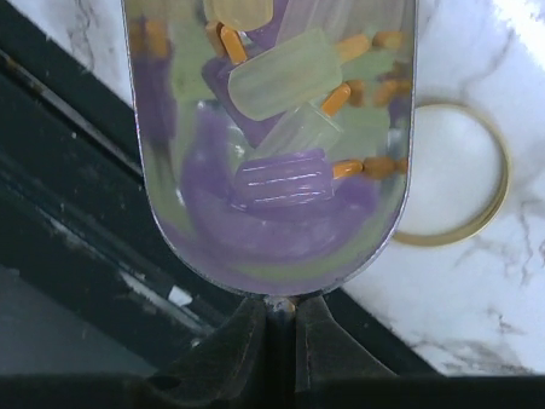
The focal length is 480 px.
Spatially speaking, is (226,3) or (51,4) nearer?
(226,3)

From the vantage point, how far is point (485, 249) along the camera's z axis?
0.28 meters

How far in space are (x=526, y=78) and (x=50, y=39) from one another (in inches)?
9.87

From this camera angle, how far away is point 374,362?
82mm

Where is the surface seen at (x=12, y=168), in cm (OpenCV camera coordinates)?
(-16.1, -2.2, 30.6)

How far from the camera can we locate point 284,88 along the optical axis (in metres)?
0.11

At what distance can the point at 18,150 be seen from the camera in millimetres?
300

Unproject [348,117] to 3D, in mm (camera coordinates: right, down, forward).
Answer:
(18, -20, 112)

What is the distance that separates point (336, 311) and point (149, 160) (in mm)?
239

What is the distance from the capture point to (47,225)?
1.052 ft

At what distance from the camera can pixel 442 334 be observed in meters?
0.32

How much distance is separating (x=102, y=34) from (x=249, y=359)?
22.7cm

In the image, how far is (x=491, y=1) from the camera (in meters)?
0.22

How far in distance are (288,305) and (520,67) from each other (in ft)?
0.63

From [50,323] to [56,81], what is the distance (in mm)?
187

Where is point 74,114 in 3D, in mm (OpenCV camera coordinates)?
(-115, -52, 287)

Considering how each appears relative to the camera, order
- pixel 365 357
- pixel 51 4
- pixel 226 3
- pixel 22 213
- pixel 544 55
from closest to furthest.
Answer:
1. pixel 365 357
2. pixel 226 3
3. pixel 544 55
4. pixel 51 4
5. pixel 22 213

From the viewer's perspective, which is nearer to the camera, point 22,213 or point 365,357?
point 365,357

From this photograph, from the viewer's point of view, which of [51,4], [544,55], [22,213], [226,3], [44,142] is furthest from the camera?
[22,213]

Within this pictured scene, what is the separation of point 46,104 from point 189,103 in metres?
0.21

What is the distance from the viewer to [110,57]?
264mm

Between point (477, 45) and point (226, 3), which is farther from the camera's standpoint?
point (477, 45)

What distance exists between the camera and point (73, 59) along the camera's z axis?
0.885 ft
